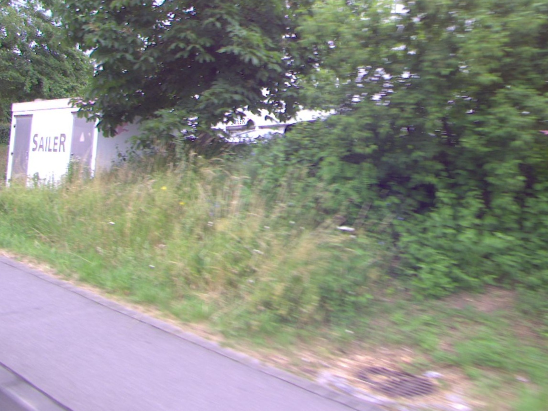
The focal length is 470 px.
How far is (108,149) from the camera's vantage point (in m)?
12.5

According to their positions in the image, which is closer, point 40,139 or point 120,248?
point 120,248

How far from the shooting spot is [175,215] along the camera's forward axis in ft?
22.5

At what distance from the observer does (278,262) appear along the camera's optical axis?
475cm

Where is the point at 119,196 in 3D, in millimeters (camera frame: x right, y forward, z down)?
(-2619, 8432, -154)

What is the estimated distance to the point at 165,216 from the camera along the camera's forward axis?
671 cm

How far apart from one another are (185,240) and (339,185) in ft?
6.44

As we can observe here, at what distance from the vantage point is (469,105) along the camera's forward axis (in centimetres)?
587

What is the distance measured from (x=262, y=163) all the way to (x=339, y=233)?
2317mm

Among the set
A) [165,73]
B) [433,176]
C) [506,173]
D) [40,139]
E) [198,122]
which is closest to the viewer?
[506,173]

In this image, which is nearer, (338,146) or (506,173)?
(506,173)

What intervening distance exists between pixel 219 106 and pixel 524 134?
17.6 ft

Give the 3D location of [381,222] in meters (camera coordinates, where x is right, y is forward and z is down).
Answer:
(1.41, 6.00, 0.22)

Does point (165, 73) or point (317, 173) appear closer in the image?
point (317, 173)

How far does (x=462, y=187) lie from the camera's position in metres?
6.23

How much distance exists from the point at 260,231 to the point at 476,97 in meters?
3.26

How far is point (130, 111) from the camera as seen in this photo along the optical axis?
11.1 metres

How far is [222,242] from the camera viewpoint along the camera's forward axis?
18.0 ft

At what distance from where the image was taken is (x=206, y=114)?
8.82 m

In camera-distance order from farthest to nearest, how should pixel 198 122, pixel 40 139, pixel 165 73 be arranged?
pixel 40 139 → pixel 165 73 → pixel 198 122

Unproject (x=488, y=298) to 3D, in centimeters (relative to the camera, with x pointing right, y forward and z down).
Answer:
(228, 481, 95)

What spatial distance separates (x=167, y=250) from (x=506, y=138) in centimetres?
404

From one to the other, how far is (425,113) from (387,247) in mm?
1813
